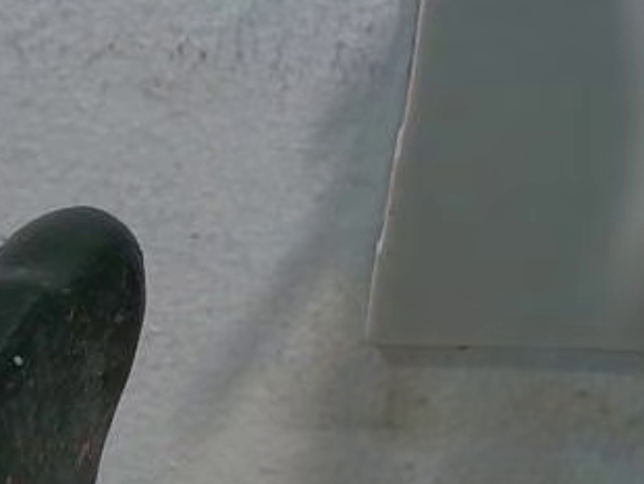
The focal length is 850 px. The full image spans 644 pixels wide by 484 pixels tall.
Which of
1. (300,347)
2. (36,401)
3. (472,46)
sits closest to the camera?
(36,401)

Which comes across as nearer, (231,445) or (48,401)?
(48,401)

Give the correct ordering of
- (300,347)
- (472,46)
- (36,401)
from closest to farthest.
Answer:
(36,401) < (472,46) < (300,347)

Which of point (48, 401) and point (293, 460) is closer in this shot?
point (48, 401)

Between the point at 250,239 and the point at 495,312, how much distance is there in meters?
0.067

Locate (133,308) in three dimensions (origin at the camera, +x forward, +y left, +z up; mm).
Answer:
(101, 22, -8)

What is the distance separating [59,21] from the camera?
0.174m

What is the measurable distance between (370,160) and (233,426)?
8.0 cm

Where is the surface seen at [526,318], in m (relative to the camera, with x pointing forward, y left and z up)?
(0.220, -0.053, -0.020)

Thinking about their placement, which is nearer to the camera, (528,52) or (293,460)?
(528,52)

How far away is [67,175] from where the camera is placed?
0.188 meters

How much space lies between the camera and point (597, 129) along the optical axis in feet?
0.645

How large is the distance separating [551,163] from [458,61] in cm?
3.5

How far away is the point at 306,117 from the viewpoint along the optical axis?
189 mm

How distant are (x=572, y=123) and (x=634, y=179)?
0.023 meters

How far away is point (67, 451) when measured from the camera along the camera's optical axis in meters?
0.080

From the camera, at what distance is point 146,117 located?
18.5 cm

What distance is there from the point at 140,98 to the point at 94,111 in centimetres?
1.0

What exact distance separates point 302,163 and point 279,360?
0.054 metres

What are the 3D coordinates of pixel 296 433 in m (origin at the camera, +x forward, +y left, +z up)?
(0.228, 0.007, -0.051)

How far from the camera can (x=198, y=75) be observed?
7.16 inches

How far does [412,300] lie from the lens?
0.213m

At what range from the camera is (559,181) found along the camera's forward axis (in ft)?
0.662
